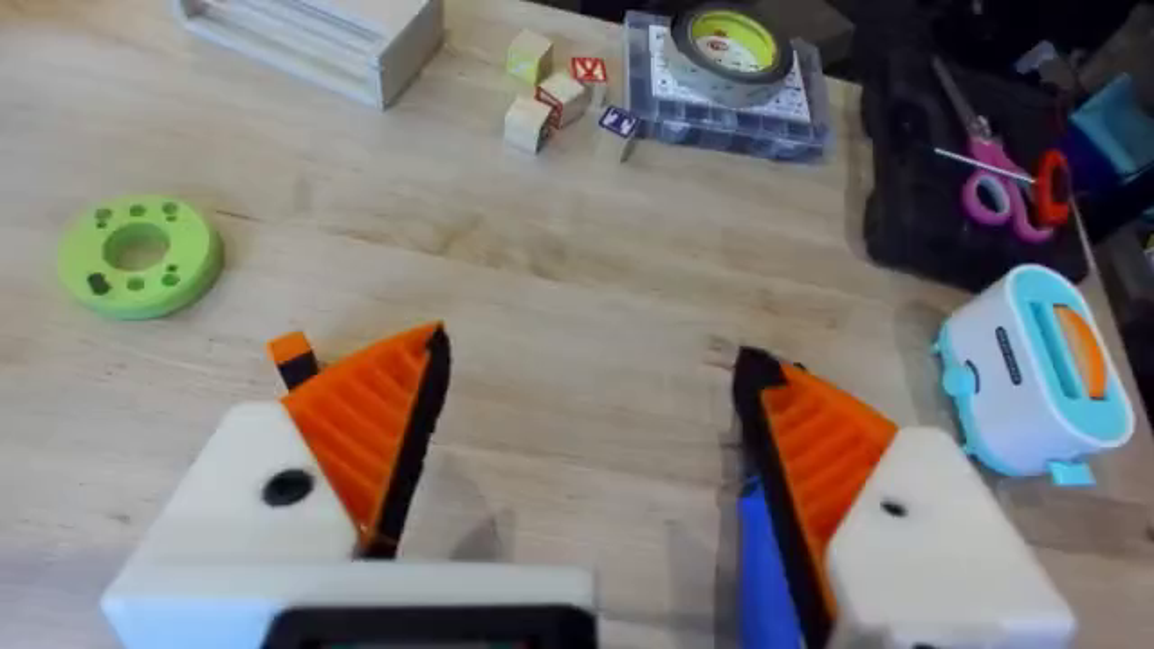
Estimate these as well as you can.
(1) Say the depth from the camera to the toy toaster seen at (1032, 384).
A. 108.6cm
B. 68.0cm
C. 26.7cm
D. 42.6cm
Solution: D.
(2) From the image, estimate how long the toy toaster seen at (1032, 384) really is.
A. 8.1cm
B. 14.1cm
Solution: B.
